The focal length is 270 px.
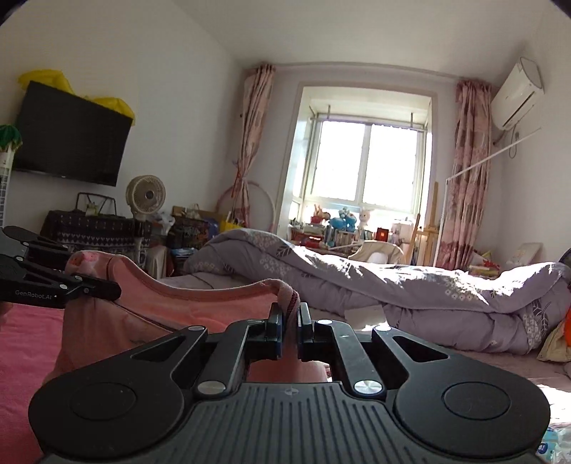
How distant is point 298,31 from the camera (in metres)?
1.944

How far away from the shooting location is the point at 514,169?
166.7cm

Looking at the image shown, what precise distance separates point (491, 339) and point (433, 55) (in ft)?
8.168

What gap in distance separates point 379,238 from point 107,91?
2.638 metres

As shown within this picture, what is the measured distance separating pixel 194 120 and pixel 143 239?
4.391ft

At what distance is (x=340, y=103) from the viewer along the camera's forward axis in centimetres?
292.2

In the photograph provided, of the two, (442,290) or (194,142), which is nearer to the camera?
(442,290)

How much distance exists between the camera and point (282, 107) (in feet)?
8.840

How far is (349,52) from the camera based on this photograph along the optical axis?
2155mm

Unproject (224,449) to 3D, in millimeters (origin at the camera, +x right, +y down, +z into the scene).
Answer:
(-12, 37, 37)

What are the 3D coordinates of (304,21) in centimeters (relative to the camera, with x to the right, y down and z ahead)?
(11.8, -203.4, 177.9)

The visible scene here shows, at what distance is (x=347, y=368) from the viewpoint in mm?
64

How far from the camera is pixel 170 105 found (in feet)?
6.354

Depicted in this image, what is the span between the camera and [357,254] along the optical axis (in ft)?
6.062

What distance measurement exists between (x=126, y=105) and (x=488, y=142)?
3.013m

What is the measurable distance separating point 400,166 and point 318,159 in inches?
41.82

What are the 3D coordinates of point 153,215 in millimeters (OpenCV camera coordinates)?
(-1117, -254, 1969)

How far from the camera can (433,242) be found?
2137 mm

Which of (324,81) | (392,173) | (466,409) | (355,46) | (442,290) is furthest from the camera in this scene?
(392,173)

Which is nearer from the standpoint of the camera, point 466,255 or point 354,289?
point 354,289

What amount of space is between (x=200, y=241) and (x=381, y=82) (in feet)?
7.965

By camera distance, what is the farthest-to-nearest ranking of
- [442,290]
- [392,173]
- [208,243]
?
[392,173] > [208,243] > [442,290]
